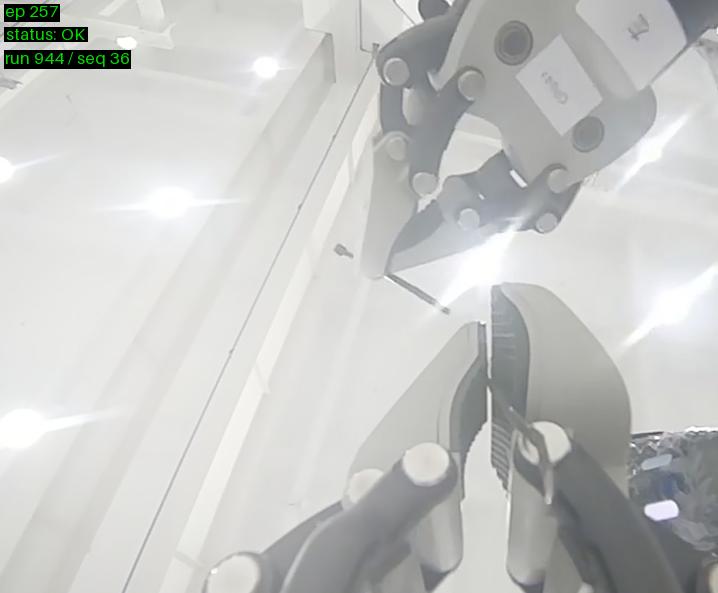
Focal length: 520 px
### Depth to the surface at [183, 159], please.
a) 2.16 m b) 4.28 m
b) 4.28 m

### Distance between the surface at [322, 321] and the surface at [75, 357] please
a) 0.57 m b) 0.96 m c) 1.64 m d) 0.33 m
c) 1.64 m

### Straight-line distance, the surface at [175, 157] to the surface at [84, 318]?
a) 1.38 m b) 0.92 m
a) 1.38 m

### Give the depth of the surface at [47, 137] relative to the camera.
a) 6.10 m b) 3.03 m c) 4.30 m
c) 4.30 m

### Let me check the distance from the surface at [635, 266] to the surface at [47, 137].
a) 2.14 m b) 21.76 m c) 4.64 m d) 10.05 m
c) 4.64 m

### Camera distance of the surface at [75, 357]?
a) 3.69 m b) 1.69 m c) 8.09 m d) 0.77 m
a) 3.69 m

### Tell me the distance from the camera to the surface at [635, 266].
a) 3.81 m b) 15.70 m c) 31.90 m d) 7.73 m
a) 3.81 m

